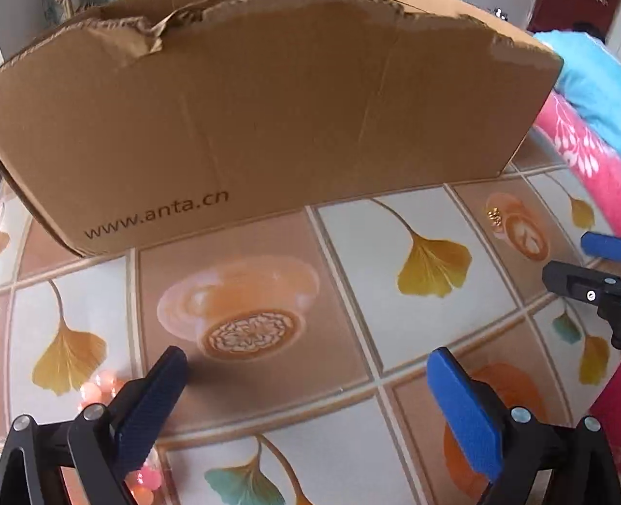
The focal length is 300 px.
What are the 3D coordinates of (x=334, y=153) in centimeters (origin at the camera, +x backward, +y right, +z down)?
(-13.1, 1.1, -4.6)

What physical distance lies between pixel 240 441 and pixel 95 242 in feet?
0.38

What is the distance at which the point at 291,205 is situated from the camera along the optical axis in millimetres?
153

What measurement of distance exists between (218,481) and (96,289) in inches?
4.25

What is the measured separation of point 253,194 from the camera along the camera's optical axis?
0.14 metres

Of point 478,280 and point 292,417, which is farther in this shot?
point 478,280

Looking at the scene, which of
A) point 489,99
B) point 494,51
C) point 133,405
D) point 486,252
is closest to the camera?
point 133,405

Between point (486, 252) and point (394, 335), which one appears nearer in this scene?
point (394, 335)

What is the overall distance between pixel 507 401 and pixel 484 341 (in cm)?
3.3

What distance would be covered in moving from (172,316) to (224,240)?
45mm

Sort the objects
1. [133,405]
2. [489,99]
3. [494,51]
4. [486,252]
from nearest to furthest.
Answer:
[133,405]
[494,51]
[489,99]
[486,252]

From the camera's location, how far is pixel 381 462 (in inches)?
3.63

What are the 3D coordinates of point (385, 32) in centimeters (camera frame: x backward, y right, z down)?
(-8.2, 2.7, -7.9)

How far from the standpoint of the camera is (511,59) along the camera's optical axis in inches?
3.90

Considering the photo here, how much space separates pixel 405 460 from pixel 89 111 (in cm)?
17.3

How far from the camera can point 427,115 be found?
0.12 meters

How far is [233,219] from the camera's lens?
147 mm

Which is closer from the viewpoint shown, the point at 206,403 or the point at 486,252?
the point at 206,403

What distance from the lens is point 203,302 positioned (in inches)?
4.91

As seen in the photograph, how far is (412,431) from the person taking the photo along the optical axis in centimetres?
9.9

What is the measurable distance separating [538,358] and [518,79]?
151mm

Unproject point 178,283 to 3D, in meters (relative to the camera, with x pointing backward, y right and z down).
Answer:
(-0.128, -0.061, 0.014)

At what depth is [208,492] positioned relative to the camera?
8.0 centimetres
